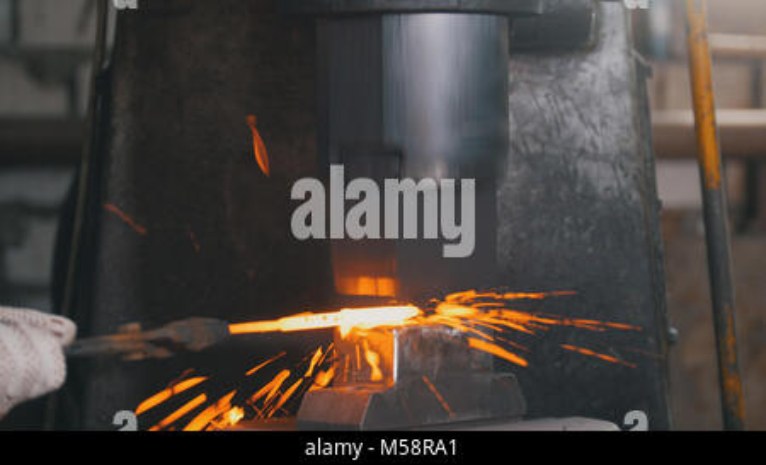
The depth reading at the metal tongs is 6.9 feet.
